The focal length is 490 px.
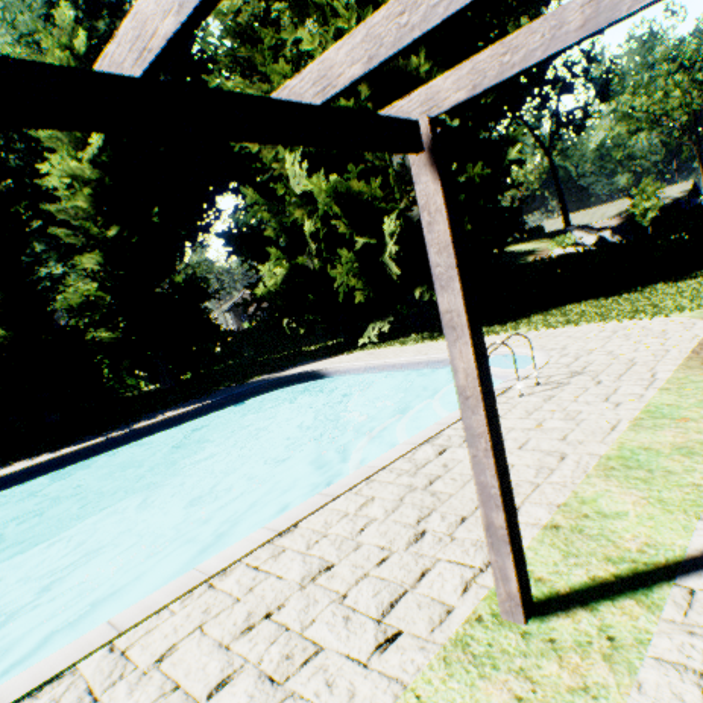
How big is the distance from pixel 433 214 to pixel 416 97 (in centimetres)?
62

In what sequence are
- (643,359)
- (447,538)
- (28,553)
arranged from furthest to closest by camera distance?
(28,553), (643,359), (447,538)

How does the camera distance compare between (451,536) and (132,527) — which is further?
(132,527)

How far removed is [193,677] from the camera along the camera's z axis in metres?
3.11

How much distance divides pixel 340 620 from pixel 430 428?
4158mm

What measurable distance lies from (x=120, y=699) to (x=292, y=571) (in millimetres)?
1544

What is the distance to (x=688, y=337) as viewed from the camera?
9437 millimetres

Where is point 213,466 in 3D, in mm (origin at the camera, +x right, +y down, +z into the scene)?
(-4445, 3756, 15322)

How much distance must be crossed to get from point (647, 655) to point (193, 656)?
2884 millimetres

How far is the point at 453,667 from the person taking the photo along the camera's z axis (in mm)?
2748

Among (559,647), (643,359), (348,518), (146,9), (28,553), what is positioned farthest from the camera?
(28,553)

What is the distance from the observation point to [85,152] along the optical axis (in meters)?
20.3

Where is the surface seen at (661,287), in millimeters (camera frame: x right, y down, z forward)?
(10852, -2162, 17410)

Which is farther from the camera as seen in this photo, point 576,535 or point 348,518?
point 348,518

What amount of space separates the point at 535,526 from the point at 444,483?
1366 millimetres

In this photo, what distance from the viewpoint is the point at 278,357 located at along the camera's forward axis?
25.7m

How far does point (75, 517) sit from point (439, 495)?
448 inches

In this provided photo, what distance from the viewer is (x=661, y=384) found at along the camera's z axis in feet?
23.0

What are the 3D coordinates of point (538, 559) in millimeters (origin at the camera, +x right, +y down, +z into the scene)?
(1404, 1578, 3594)

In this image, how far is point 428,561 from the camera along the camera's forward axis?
388 centimetres

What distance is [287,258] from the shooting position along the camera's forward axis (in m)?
21.0

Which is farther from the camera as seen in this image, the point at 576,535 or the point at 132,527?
the point at 132,527

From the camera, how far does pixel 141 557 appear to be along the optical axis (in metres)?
10.7
